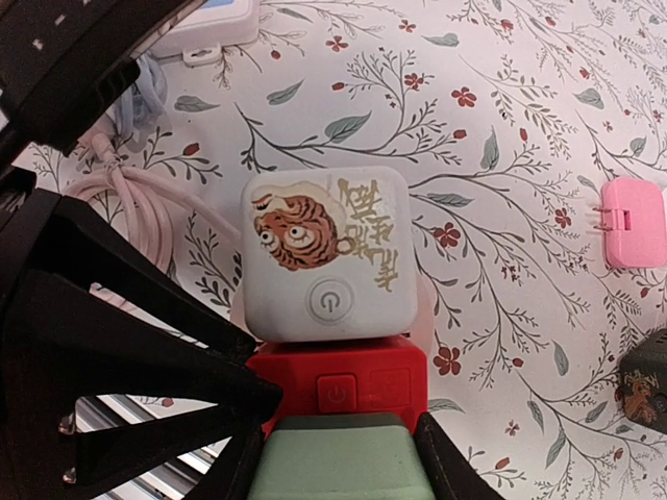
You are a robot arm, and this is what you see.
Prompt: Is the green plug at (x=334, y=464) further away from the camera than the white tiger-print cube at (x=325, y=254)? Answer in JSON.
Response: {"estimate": false}

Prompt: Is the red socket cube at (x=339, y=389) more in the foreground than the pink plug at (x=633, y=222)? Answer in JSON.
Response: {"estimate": true}

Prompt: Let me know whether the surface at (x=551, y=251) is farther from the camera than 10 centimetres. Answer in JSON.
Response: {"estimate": true}

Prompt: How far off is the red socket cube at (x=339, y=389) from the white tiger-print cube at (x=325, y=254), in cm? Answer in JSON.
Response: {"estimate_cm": 4}

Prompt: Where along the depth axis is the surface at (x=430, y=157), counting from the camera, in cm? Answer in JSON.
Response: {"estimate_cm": 21}

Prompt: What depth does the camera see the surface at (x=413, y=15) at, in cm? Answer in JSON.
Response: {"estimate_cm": 22}

